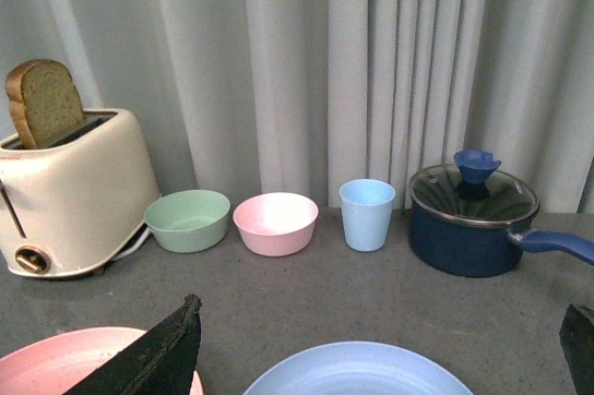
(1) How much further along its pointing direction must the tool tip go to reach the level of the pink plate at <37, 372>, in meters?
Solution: The pink plate at <37, 372> is 0.197 meters ahead.
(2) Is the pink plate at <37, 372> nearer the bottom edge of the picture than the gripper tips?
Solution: Yes.
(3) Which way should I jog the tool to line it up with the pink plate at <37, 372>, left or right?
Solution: Confirmed: left.
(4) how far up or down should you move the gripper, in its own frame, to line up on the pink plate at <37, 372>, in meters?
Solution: Move the gripper 0.253 meters down.
